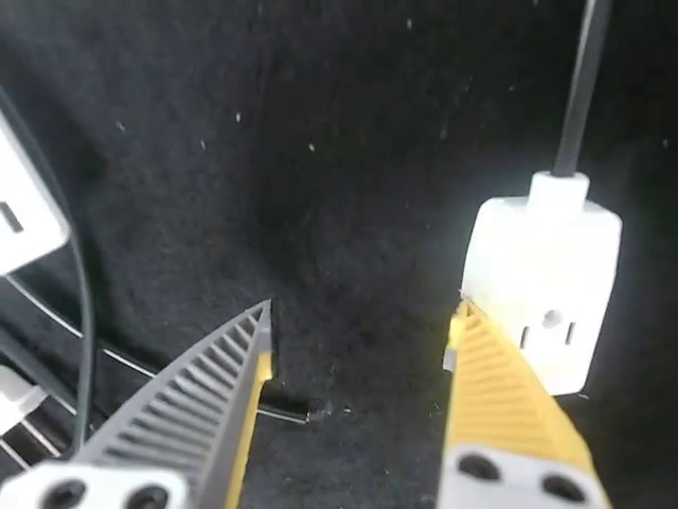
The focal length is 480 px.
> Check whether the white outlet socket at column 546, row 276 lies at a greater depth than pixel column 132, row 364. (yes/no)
no
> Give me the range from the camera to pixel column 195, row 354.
0.103 metres
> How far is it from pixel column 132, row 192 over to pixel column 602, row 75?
0.114 metres
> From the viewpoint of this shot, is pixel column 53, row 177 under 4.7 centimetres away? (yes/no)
no
